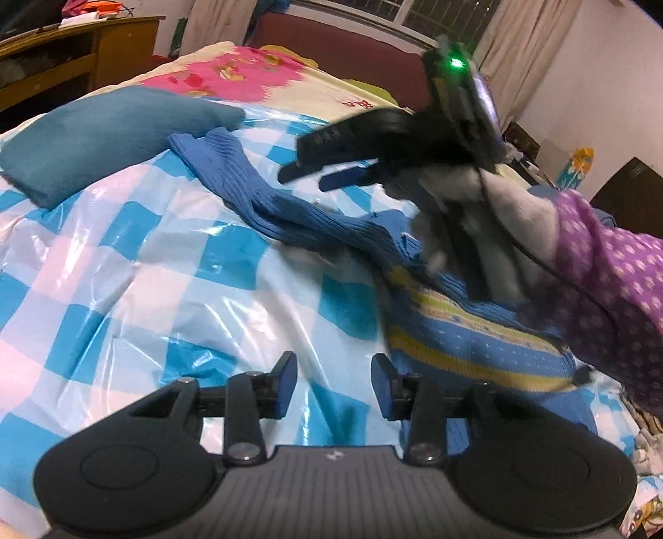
Q: Depth to the spot at pixel (580, 148), please.
A: 1.387 meters
Q: How far from the camera would you say the spot at pixel (244, 349) is?
A: 0.213 meters
Q: From the camera's viewpoint, is the spot at pixel (431, 428) closer in than the spot at pixel (452, 265)? Reply YES or NO.
A: YES
Q: nearer the camera? the spot at pixel (127, 391) or the spot at pixel (562, 348)
A: the spot at pixel (127, 391)
Q: For this image, determine the depth of the spot at pixel (367, 41).
A: 1.588 meters
